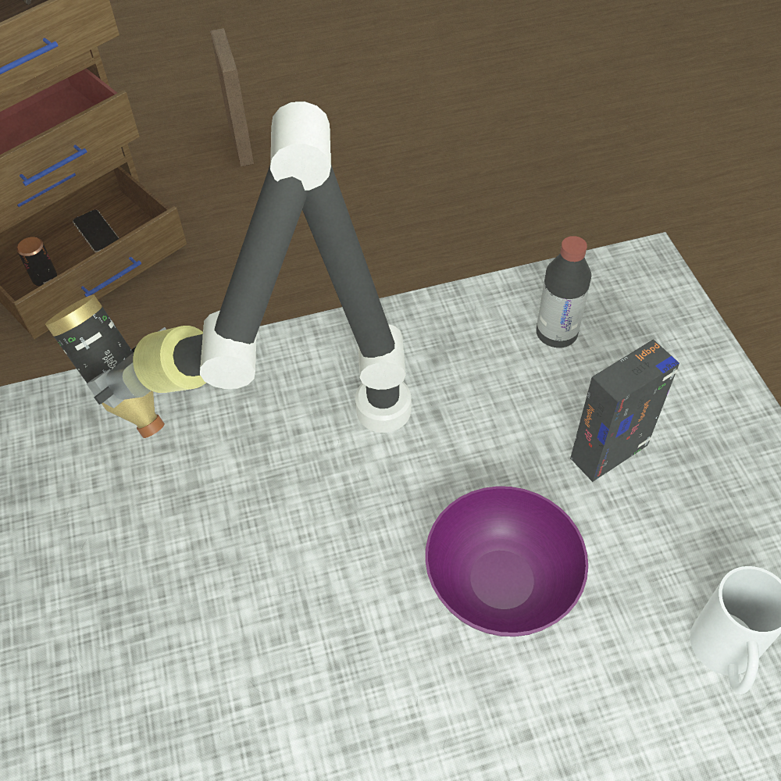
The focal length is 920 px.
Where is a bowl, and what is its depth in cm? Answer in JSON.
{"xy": [506, 561], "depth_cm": 103.8}
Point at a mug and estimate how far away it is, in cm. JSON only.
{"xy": [732, 640], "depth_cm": 89.9}
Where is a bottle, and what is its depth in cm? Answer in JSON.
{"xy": [101, 355], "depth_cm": 102.8}
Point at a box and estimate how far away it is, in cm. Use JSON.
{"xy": [622, 409], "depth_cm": 98.8}
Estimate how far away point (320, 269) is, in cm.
245.5
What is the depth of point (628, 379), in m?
0.980
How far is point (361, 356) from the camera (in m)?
1.058
